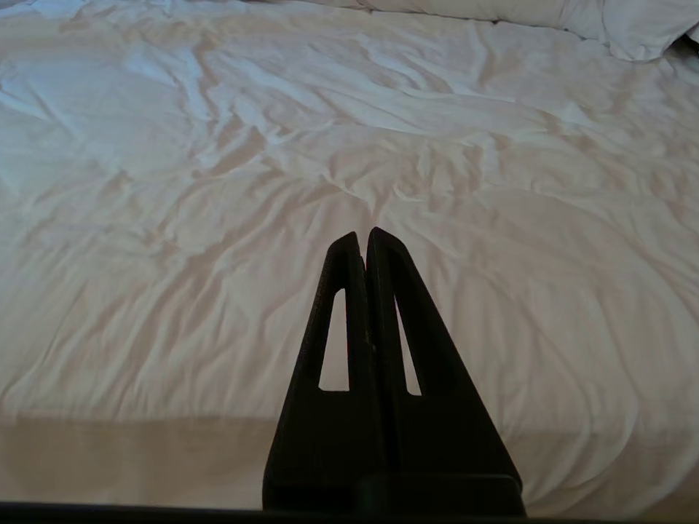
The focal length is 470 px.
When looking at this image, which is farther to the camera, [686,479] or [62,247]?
[62,247]

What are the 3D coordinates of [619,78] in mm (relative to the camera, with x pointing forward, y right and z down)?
(922, 508, -346)

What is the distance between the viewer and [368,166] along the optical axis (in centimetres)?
62.6

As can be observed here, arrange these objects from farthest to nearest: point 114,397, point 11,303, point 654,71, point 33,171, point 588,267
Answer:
point 654,71
point 33,171
point 588,267
point 11,303
point 114,397

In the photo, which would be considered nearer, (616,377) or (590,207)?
(616,377)

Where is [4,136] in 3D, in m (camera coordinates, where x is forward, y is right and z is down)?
(0.608, -0.465, -0.169)

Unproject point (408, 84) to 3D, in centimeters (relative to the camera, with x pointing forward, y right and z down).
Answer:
(83.7, 10.2, -30.9)

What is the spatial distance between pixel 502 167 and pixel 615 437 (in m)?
0.37

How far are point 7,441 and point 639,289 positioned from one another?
60.7 cm

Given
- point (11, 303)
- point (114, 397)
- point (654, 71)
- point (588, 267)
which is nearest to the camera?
point (114, 397)

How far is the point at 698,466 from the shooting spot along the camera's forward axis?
15.86 inches

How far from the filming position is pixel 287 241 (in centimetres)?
49.8

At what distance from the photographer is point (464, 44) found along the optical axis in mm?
1019

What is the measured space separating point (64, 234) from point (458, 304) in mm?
405

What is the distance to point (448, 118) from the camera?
746mm

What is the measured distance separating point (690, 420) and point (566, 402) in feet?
0.33

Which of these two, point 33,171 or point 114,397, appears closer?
point 114,397

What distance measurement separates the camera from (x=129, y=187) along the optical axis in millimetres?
546

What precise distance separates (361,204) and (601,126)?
0.44 metres

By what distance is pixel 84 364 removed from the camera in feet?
1.28

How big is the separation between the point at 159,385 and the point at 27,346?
0.12m

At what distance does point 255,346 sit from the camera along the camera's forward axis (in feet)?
1.34

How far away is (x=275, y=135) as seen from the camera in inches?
26.15
